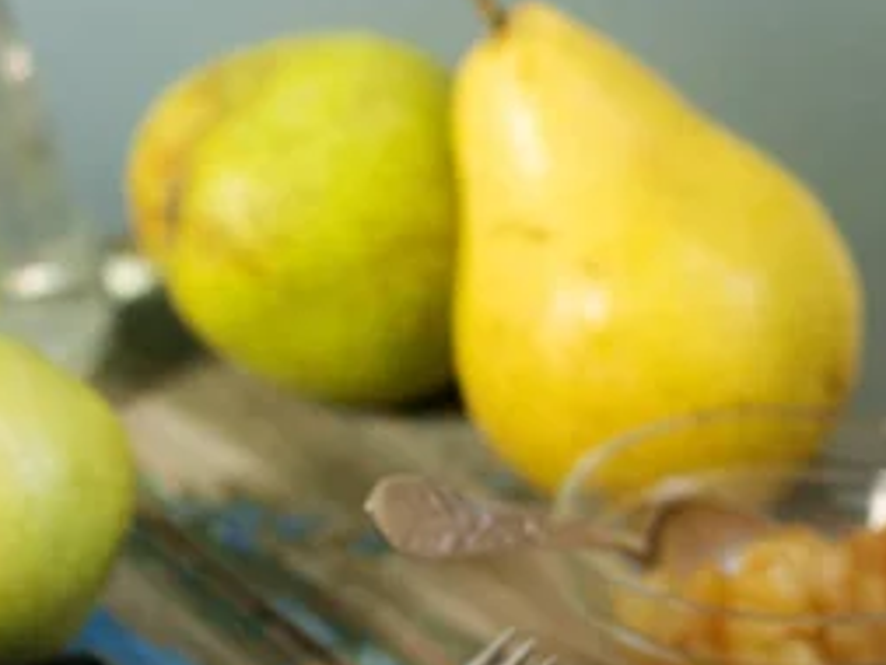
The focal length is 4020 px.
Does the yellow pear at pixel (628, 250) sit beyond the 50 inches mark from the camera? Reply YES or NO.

NO

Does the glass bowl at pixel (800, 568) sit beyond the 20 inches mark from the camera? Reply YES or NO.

YES

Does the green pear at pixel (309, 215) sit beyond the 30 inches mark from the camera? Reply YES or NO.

YES

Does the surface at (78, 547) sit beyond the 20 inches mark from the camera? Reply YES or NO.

YES

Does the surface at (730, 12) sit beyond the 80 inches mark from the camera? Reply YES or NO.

NO

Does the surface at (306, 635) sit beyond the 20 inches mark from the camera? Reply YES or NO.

YES

